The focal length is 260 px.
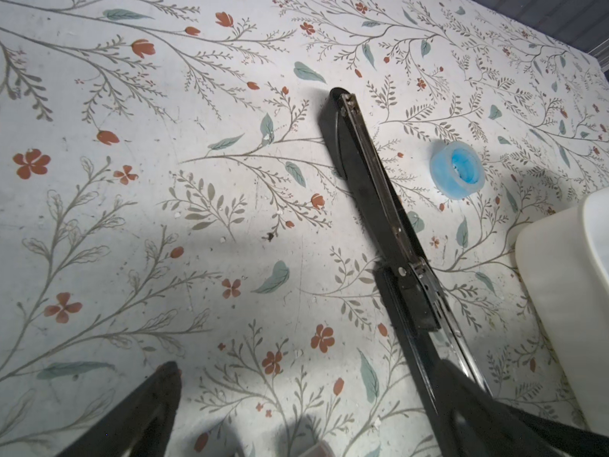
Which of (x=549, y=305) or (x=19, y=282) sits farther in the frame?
(x=549, y=305)

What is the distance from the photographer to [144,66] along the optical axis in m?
0.185

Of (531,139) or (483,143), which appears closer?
(483,143)

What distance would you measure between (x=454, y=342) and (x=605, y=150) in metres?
0.490

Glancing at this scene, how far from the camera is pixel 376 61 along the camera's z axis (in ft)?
0.906

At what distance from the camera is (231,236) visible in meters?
0.172

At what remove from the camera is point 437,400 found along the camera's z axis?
94mm

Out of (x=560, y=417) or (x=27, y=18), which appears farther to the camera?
(x=560, y=417)

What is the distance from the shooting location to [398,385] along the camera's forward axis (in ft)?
0.593

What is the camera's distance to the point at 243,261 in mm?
170

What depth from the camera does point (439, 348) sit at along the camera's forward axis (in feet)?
0.565

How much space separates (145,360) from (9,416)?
54mm

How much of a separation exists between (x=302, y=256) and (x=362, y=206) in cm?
5.9

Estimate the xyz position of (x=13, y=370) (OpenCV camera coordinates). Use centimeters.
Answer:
(-13.6, 6.2, 12.1)

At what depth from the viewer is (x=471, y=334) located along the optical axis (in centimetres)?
21.4

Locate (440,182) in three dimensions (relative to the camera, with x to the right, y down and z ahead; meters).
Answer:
(0.132, -0.042, 0.247)

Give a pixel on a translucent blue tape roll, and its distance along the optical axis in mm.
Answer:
(456,170), 254 mm
